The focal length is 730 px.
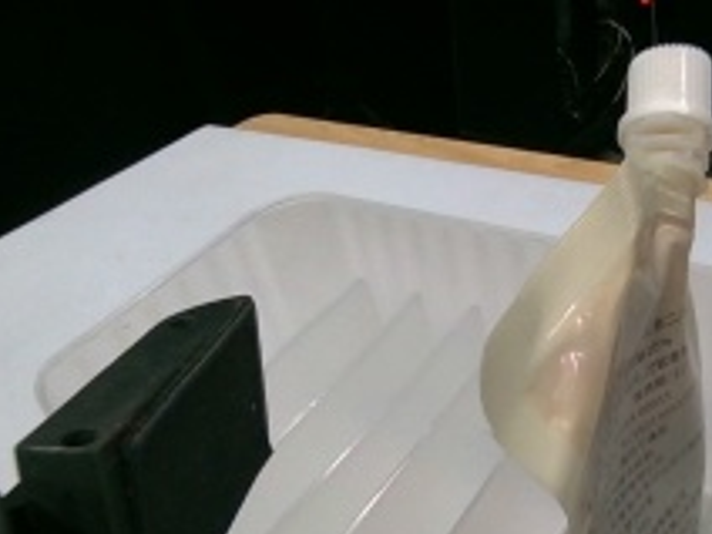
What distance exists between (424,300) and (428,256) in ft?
0.06

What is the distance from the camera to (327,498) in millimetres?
286

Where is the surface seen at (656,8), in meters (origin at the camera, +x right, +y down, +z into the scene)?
(0.789, -0.683, 1.851)

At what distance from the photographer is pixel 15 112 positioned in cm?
113.0

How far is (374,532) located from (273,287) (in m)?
0.10

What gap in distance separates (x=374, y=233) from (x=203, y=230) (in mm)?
241

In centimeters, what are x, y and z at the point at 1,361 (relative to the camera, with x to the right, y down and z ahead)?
(-18.8, 5.2, 42.9)

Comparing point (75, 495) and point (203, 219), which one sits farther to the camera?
point (203, 219)

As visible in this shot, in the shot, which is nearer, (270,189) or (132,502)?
(132,502)

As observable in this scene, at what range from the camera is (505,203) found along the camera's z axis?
0.44 metres

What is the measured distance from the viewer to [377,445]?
0.30 meters

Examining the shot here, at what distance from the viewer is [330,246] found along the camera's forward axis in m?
0.30

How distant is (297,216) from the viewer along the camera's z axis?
0.30 m

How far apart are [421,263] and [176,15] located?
113.2 centimetres

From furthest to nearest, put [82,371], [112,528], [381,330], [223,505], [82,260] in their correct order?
[82,260] > [381,330] > [82,371] > [223,505] > [112,528]

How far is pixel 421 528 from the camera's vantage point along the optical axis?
0.26 meters

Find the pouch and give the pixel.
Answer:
(623, 394)

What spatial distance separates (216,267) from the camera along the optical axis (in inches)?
11.31
